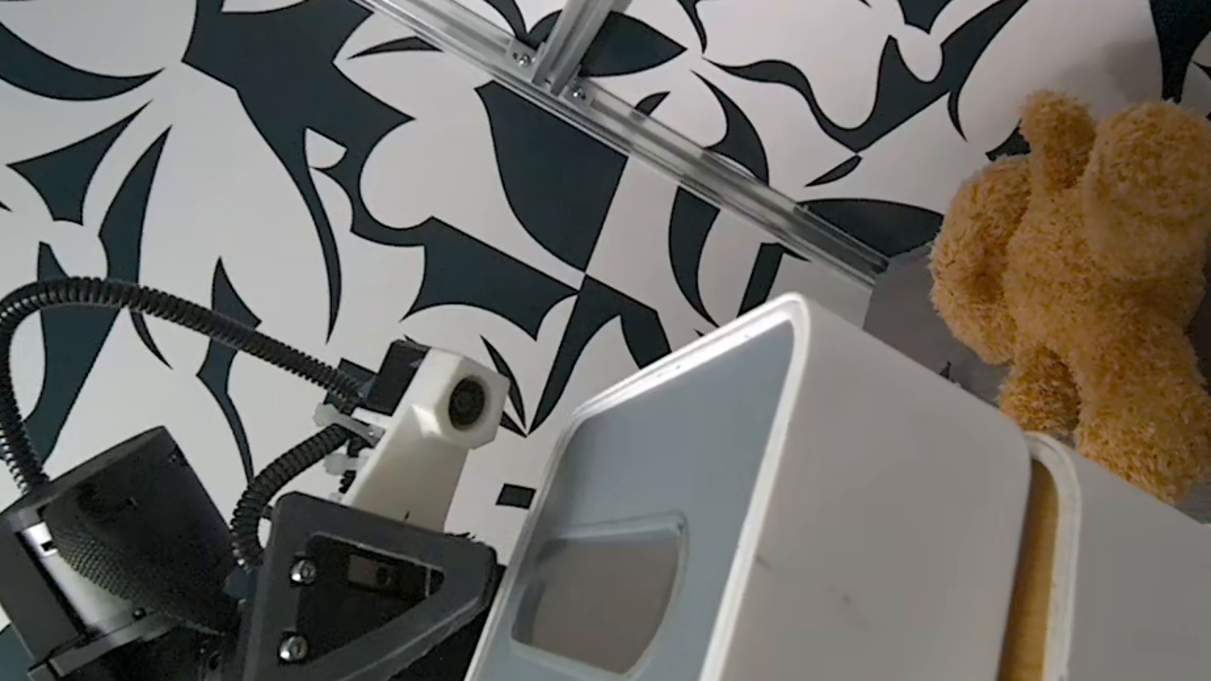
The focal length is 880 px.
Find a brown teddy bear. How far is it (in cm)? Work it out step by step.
Position in the image: (1035, 311)
Edges: (933, 285), (1199, 302)
Apparent size = √((1199 − 933)² + (302 − 285)²) = 267 px
Physical size ≈ 18.3 cm
Depth = focal length × physical size ÷ apparent size = 880 × 18.3 ÷ 267 = 60.3 cm
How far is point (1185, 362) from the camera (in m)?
0.482
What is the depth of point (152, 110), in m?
0.742
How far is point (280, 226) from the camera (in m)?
0.772
